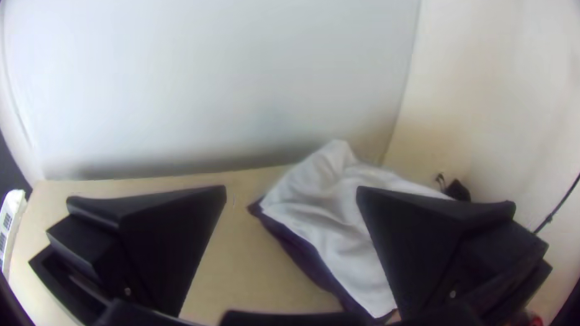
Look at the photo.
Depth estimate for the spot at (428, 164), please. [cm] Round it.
Estimated at 102 cm.
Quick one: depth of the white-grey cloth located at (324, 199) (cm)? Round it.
32 cm from the camera.
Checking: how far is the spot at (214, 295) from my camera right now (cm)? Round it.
Around 29 cm.
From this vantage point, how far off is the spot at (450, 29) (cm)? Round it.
Looks like 41 cm.
